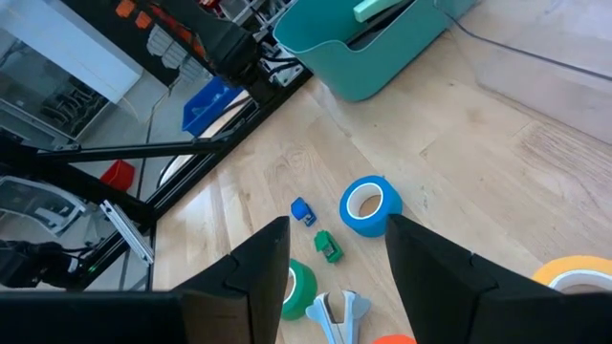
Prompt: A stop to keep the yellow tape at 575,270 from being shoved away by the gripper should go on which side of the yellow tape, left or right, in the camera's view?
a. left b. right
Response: b

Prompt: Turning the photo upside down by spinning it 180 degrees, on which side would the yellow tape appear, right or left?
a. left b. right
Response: a

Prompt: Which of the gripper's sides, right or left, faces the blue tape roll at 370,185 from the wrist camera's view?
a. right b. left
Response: a

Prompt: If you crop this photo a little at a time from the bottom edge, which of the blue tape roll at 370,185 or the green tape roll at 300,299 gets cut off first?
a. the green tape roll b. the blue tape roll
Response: a

